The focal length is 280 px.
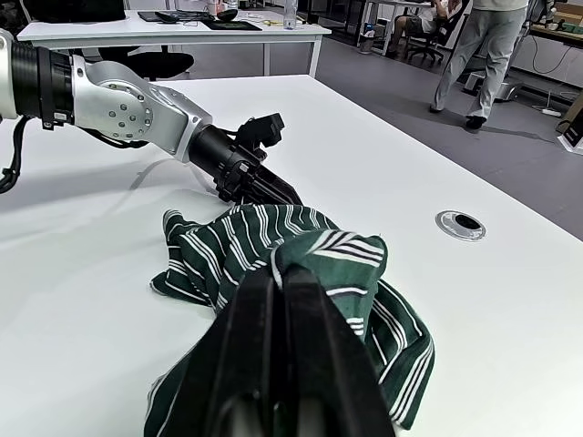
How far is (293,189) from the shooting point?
1.121 ft

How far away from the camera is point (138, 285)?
25.5cm

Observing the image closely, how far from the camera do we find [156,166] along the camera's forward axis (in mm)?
399

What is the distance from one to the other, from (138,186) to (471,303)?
0.41 m

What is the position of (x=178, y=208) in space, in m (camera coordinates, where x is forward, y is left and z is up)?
(0.333, 0.134, 0.034)

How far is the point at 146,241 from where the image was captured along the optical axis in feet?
0.96

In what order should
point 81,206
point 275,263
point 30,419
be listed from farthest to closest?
point 81,206, point 30,419, point 275,263

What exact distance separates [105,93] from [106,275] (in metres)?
0.17

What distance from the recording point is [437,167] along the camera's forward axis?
0.45 meters

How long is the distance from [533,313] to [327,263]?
0.28 m

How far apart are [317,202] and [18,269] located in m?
0.32

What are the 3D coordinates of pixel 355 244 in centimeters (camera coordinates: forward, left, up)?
(11.1, -2.7, -0.3)

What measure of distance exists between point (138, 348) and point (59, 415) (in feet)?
0.20

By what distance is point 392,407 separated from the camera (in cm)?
18.5

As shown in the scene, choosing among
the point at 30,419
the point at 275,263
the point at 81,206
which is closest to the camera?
the point at 275,263

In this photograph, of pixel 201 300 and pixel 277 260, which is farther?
pixel 201 300

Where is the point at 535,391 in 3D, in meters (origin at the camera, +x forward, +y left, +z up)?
(0.212, -0.192, -0.120)

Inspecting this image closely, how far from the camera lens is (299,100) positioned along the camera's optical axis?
0.64 metres

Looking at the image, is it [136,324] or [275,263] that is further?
[136,324]

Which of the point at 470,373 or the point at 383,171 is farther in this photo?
the point at 383,171

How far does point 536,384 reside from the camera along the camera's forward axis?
216 millimetres

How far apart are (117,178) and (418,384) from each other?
409mm

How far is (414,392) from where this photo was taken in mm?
195
